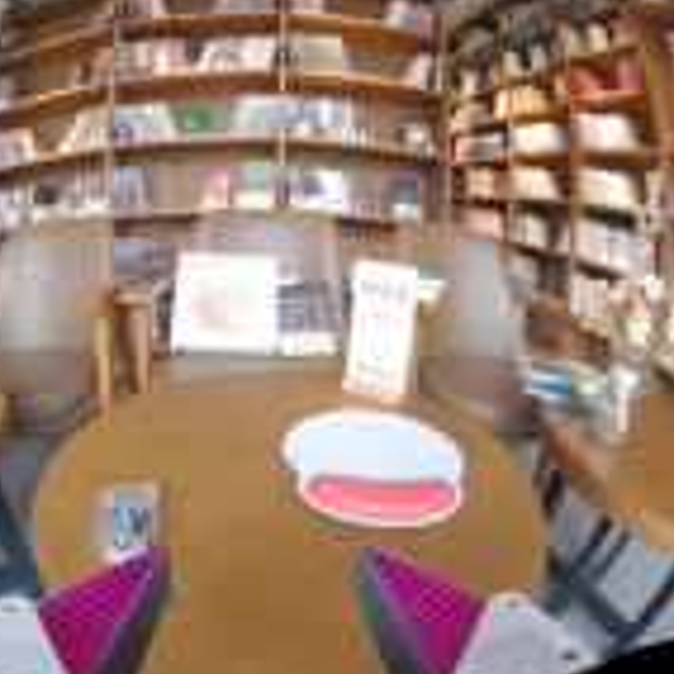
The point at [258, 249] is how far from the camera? approximately 1.259 meters
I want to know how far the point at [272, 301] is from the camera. approximately 1.188 meters
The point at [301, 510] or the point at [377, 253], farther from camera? the point at [377, 253]
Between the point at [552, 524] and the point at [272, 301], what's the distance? approximately 1.151 meters
